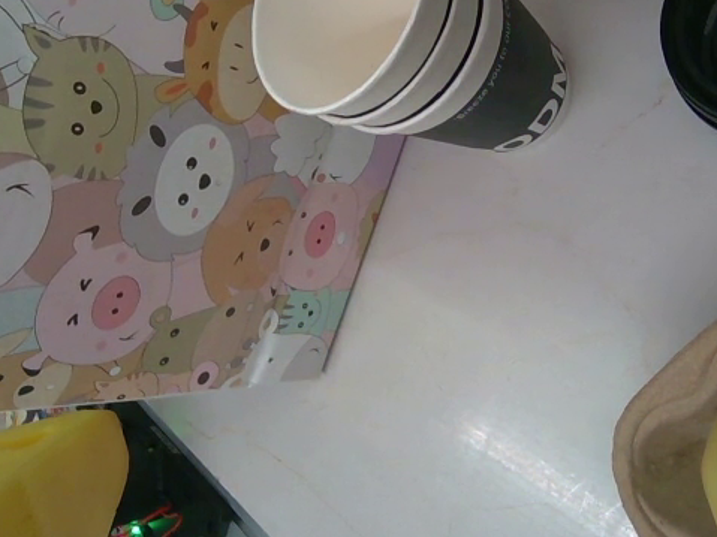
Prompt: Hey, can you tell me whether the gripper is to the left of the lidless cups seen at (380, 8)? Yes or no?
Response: no

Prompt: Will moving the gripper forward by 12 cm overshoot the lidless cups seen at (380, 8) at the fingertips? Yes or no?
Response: no

